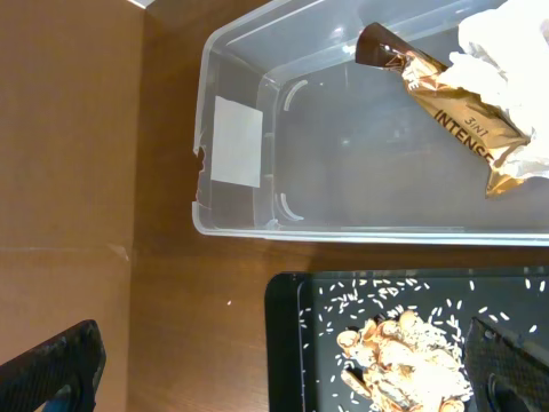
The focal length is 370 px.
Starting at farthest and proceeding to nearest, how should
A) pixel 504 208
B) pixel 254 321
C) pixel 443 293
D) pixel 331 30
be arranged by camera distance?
pixel 254 321 → pixel 331 30 → pixel 443 293 → pixel 504 208

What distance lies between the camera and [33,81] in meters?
0.514

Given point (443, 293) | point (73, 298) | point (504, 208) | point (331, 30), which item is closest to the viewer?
point (504, 208)

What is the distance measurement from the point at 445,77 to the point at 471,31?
0.113ft

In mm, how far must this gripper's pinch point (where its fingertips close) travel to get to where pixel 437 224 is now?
233

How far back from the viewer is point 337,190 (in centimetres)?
35.3

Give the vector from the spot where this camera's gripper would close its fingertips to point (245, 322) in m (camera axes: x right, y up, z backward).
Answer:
(-0.035, -0.099, -0.330)

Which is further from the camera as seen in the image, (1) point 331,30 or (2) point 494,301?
(1) point 331,30

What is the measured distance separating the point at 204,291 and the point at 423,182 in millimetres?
304

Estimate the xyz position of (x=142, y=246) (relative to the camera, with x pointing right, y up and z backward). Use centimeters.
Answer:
(-20.3, -6.3, -58.0)

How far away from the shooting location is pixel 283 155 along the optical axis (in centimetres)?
40.0

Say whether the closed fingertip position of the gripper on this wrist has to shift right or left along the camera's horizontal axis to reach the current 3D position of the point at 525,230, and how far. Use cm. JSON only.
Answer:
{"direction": "right", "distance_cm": 17.2}

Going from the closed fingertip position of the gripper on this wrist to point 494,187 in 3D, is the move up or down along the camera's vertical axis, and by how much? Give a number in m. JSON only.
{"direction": "up", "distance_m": 0.047}

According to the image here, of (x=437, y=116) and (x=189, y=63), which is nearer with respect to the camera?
(x=437, y=116)

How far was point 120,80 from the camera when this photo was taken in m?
0.605

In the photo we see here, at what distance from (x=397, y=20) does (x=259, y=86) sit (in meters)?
0.153

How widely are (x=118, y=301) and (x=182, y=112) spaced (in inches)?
11.92

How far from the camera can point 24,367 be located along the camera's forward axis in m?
0.071

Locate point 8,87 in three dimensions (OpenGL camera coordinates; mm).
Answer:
(-346, 154, -491)

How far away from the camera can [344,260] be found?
13.71 inches

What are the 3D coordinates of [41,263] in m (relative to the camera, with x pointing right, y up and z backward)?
(-0.310, -0.077, -0.503)

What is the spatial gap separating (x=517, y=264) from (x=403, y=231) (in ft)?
0.277

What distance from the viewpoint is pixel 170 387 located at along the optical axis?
1.658 feet

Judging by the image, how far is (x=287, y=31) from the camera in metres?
0.328

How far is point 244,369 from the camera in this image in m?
0.420

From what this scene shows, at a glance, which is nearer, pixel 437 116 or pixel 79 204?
pixel 437 116

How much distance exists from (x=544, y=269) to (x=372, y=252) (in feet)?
0.424
